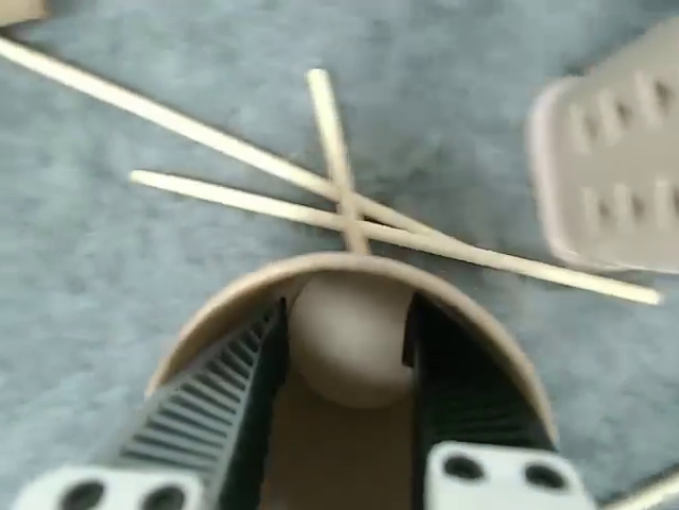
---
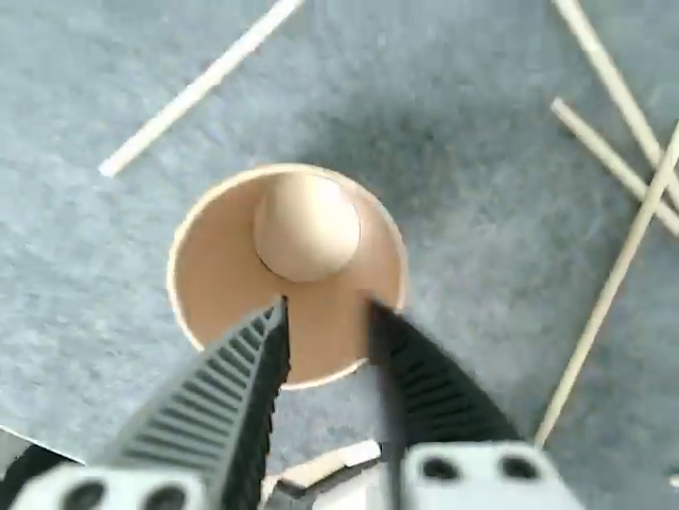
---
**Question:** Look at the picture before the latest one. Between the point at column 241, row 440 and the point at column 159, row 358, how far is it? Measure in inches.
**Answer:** Roughly 3.4 inches.

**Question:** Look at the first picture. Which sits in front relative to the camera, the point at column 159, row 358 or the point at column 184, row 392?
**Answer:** The point at column 184, row 392.

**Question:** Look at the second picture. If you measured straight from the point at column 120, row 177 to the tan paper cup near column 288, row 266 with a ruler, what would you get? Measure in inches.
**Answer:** Roughly 3.3 inches.

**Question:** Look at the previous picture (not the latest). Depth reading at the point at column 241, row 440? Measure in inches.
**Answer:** Roughly 3.4 inches.

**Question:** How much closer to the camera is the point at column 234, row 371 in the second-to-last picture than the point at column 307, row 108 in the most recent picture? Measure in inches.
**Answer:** 4.0 inches.

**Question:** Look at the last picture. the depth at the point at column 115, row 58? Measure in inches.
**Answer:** Roughly 7.8 inches.

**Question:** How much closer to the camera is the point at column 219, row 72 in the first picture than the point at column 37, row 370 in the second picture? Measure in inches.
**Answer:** 3.5 inches.

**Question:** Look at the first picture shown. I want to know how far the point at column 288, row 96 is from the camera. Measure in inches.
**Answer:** Roughly 6.2 inches.

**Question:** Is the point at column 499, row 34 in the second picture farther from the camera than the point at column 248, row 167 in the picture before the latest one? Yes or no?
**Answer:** Yes.

